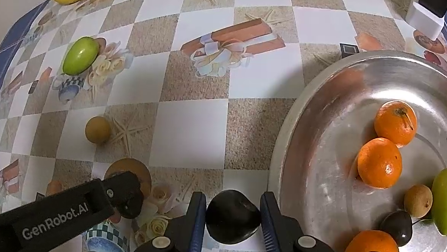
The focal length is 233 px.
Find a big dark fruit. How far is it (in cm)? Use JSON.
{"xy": [231, 215], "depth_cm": 12.0}
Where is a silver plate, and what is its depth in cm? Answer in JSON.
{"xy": [307, 114], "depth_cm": 15.5}
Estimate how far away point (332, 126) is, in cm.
17.1
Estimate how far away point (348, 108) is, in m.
0.174
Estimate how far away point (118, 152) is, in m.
0.201
